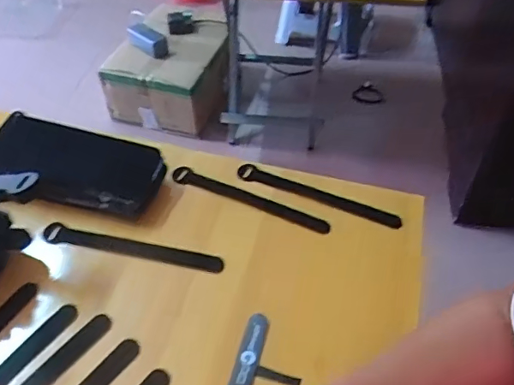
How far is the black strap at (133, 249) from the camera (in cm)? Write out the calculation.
Endpoints: (42, 231), (223, 263)
Real size ≈ 19.4 cm
Size in pixels = √((223 − 42)² + (263 − 231)²) = 184 px
Focal length ≈ 480 px
Distance from the camera = focal length × real size / size in pixels = 480 × 19.4 / 184 = 50.6 cm
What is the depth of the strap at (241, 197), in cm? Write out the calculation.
Endpoints: (172, 172), (330, 227)
Real size ≈ 19.3 cm
Size in pixels = √((330 − 172)² + (227 − 172)²) = 167 px
Distance from the camera = focal length × real size / size in pixels = 480 × 19.3 / 167 = 55.5 cm
